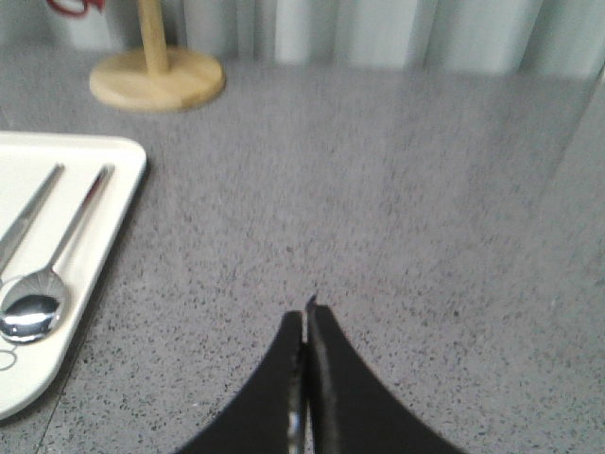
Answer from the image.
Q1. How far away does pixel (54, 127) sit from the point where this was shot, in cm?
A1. The depth is 46.5 cm.

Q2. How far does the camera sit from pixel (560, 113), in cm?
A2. Depth: 55.8 cm.

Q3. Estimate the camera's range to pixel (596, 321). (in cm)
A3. About 31.8 cm from the camera.

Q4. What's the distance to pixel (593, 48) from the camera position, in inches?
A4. The depth is 24.1 in.

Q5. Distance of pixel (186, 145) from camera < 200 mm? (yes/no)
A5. No

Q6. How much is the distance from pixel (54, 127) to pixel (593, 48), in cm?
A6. Close to 65.7 cm.

